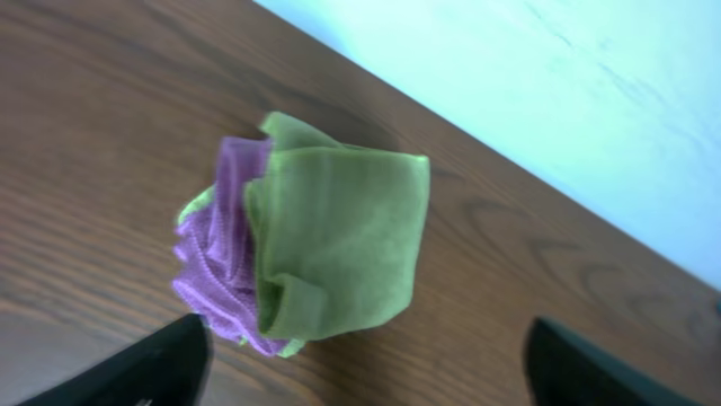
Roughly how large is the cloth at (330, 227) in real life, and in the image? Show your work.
Actual size ≈ 12.4 cm
Endpoints: (312, 338), (345, 145)
Size in pixels = √((345 − 312)² + (338 − 145)²) = 196 px
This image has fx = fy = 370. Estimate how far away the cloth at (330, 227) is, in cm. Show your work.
Distance = focal length × actual size / size in pixels = 370 × 12.4 / 196 = 23.4 cm
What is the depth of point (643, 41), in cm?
35.5
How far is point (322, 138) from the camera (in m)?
0.26
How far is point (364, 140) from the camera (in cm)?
40.8
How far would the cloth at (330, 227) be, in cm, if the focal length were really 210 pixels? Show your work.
Distance = focal length × actual size / size in pixels = 210 × 12.4 / 196 = 13.3 cm
